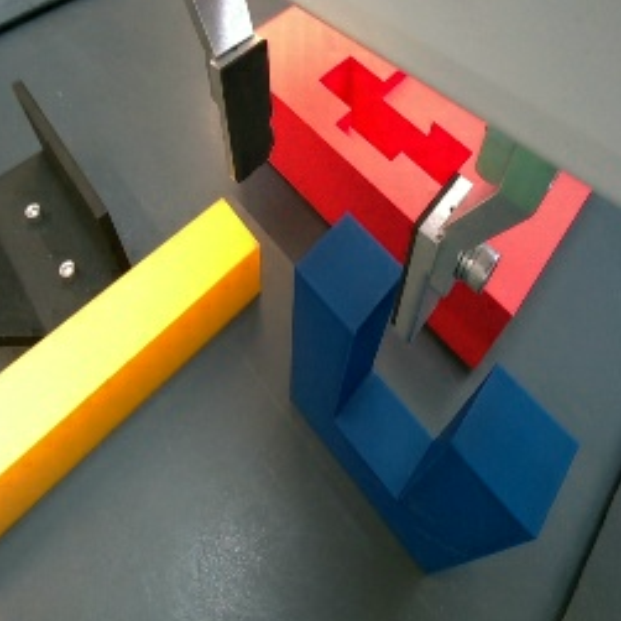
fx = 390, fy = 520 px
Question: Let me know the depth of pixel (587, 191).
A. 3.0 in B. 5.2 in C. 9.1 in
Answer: C

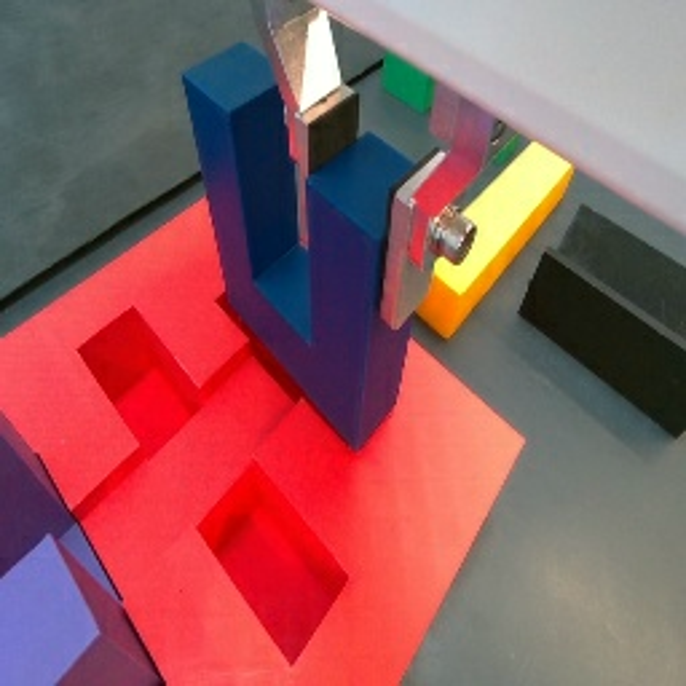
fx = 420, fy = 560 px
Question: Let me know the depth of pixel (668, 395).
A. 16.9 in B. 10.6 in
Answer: B

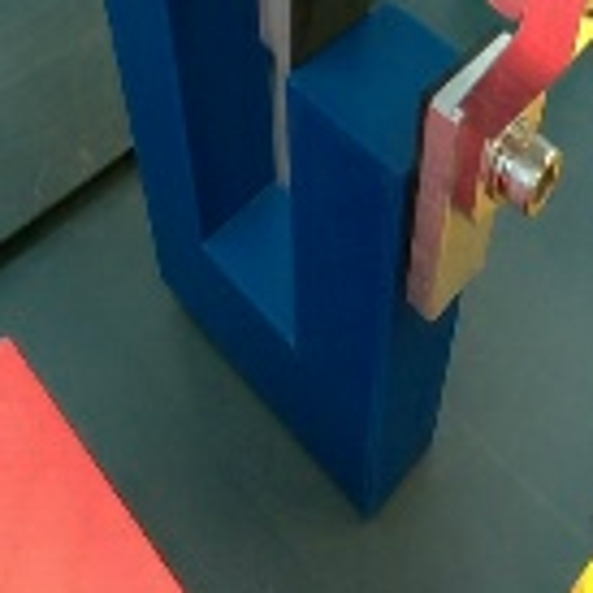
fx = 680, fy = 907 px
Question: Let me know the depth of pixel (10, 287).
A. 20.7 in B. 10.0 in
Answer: B

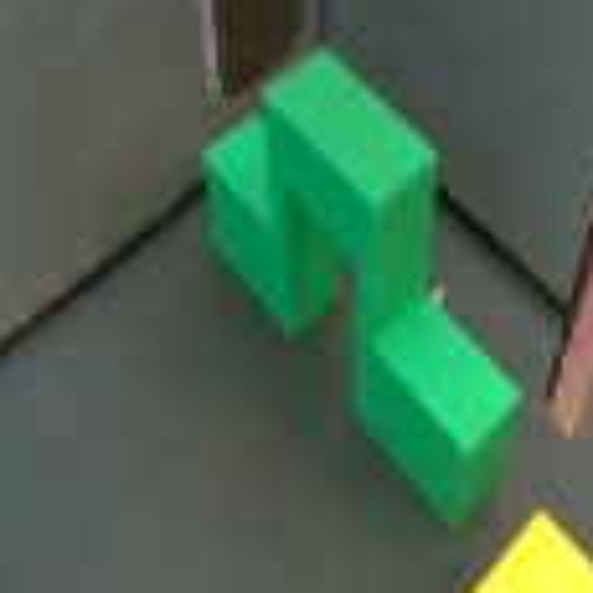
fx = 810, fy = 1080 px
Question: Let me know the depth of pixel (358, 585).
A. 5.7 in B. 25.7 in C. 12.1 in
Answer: C

